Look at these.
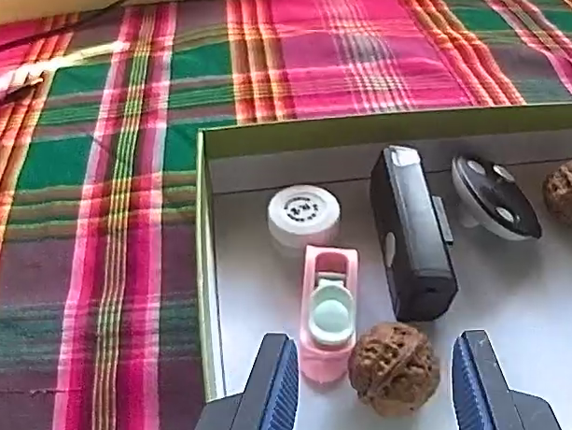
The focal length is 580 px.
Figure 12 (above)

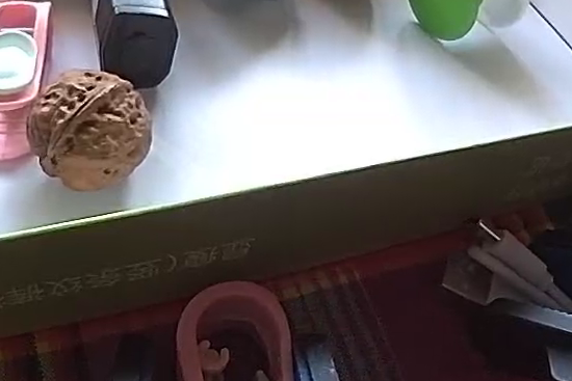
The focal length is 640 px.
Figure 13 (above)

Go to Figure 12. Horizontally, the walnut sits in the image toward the right.
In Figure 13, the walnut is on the left.
